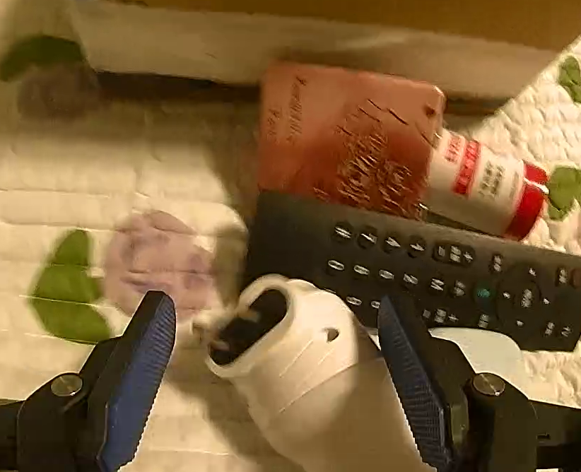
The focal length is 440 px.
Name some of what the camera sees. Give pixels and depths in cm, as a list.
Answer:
- black remote (424, 272): 14.7 cm
- red cap (529, 204): 15.9 cm
- pink card-like packet (348, 138): 15.1 cm

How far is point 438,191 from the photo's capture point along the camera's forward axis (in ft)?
0.530

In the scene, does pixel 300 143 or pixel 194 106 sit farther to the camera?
pixel 194 106

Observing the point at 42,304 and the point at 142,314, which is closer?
the point at 142,314

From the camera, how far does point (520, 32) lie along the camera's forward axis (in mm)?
142

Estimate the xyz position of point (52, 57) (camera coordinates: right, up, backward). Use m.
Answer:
(-0.115, 0.084, -0.175)

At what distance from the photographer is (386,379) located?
0.113 m

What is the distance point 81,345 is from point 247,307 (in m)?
0.060

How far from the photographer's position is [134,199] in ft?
0.521

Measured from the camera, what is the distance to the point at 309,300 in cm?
12.0

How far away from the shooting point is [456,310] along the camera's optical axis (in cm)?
14.8

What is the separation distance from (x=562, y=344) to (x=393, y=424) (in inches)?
3.71

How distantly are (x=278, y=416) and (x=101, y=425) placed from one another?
0.055 m

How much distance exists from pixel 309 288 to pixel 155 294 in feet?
0.145

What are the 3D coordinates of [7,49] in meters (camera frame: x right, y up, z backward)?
(-0.143, 0.091, -0.171)

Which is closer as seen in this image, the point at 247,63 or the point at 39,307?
the point at 39,307

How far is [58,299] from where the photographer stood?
13.7 cm

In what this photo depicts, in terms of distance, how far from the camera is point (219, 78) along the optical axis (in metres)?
0.162
